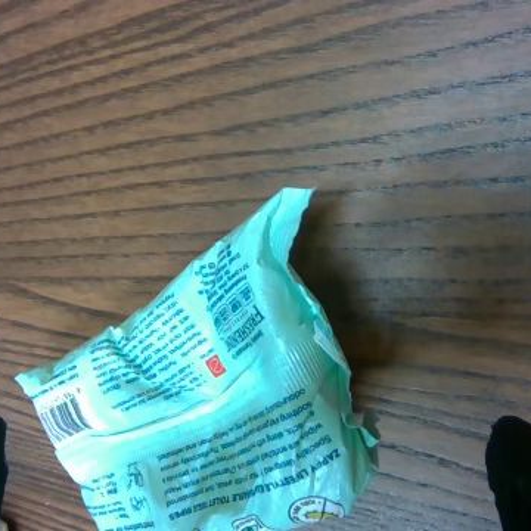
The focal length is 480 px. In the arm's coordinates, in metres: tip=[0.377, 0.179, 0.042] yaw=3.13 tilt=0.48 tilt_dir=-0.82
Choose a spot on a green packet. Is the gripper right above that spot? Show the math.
Green packet: pixel (208, 435)
Spot straight below the gripper: (278, 413)
Error right in the image ≈ -0.020 m
Error up in the image ≈ -0.011 m
Image right, in the arm's axes = (cos(yaw), sin(yaw)) = (cos(3.13), sin(3.13)) = (-1.000, 0.012)
Image up, in the arm's axes = (-sin(yaw), cos(yaw)) = (-0.012, -1.000)
Move = error right × image right + error up × image up = -0.020 × (-1.000, 0.012) + (-0.011) × (-0.012, -1.000) = (0.020, 0.011) m
Goal = tip + move = (0.377, 0.179) + (0.020, 0.011) = (0.397, 0.190) m
Length of the move = √(0.020² + 0.011²) = 0.023 m
Lined up (within 0.02 m)? 0.023 ≥ 0.02, so no
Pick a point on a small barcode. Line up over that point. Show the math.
Small barcode: pixel (64, 421)
Spot straight below the gripper: (278, 413)
Error right in the image ≈ -0.069 m
Error up in the image ≈ -0.017 m
Image right, in the arm's axes = (cos(yaw), sin(yaw)) = (cos(3.13), sin(3.13)) = (-1.000, 0.012)
Image up, in the arm's axes = (-sin(yaw), cos(yaw)) = (-0.012, -1.000)
Move = error right × image right + error up × image up = -0.069 × (-1.000, 0.012) + (-0.017) × (-0.012, -1.000) = (0.069, 0.016) m
Goal = tip + move = (0.377, 0.179) + (0.069, 0.016) = (0.446, 0.195) m
Length of the move = √(0.069² + 0.016²) = 0.071 m
Lined up to begin with (within 0.02 m)? 0.071 ≥ 0.02, so no
